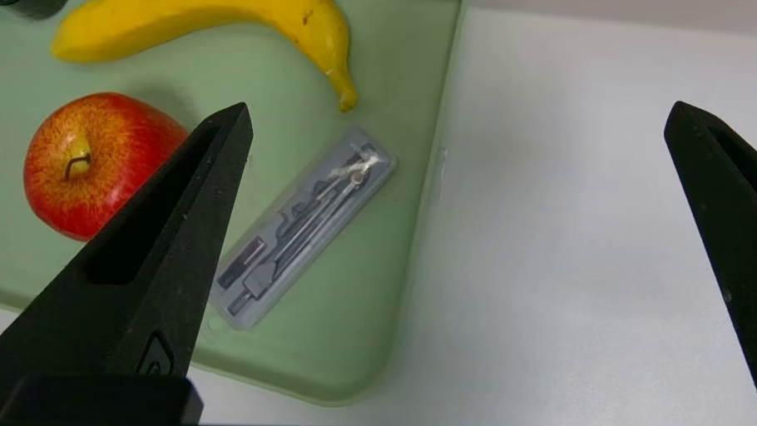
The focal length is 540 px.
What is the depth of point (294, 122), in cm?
31.8
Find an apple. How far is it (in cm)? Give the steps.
Location: (108, 138)
Edges: (35, 214), (141, 102)
Size in pixels = √((141 - 35)² + (214 - 102)²) = 154 px
Physical size ≈ 7.3 cm
Depth = focal length · physical size / size in pixels = 540 · 7.3 / 154 = 25.6 cm
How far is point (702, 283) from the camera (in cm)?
26.2
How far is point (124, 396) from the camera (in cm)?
5.6
